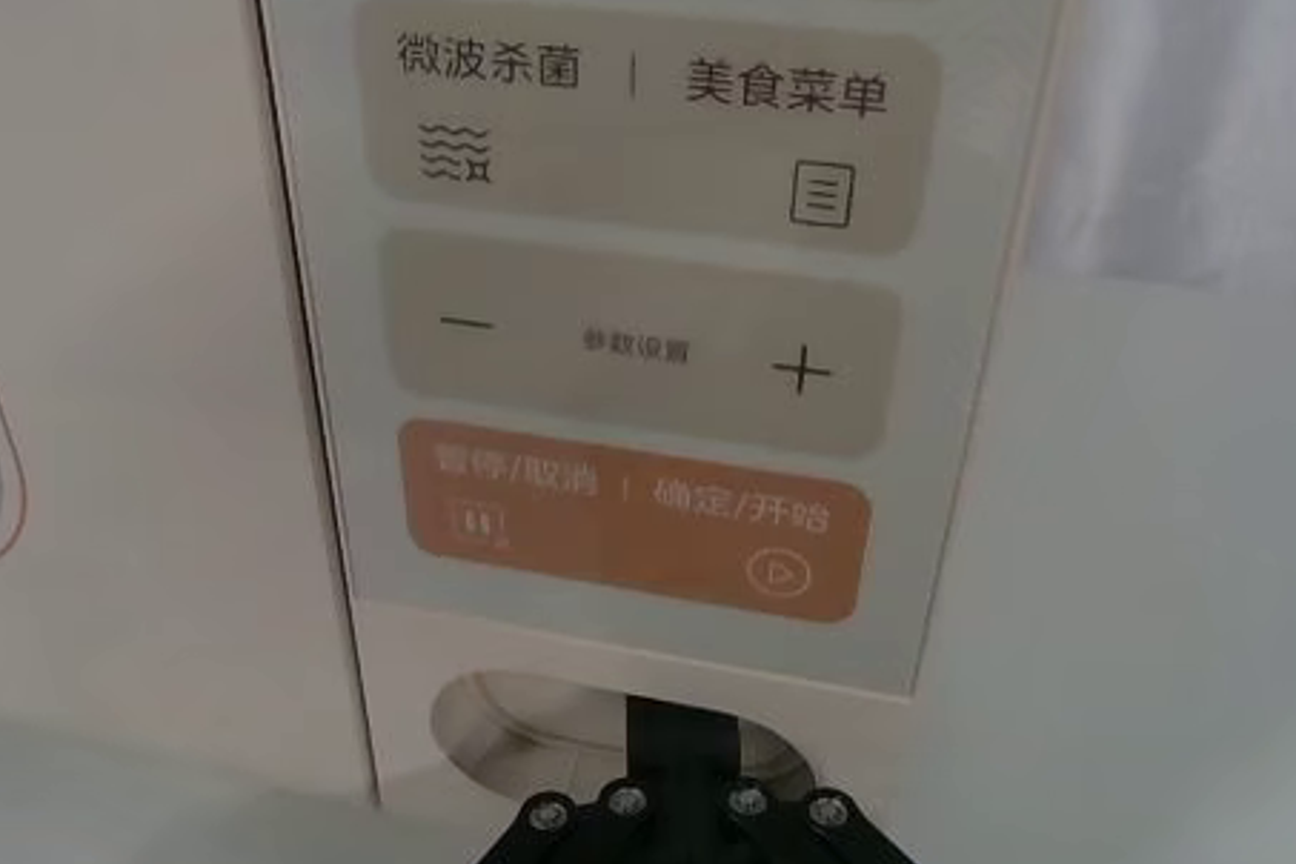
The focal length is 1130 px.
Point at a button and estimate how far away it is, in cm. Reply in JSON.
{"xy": [516, 499], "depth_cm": 14.2}
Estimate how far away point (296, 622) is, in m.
0.166
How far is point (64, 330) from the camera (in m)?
0.147
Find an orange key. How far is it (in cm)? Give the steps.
Position in the image: (630, 519)
Edge pixels: (405, 485), (866, 558)
Size in the image = √((866 - 405)² + (558 - 485)²) = 467 px
Actual size ≈ 5.9 cm
Distance = focal length × actual size / size in the image = 1130 × 5.9 / 467 = 14.3 cm
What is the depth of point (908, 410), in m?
0.122
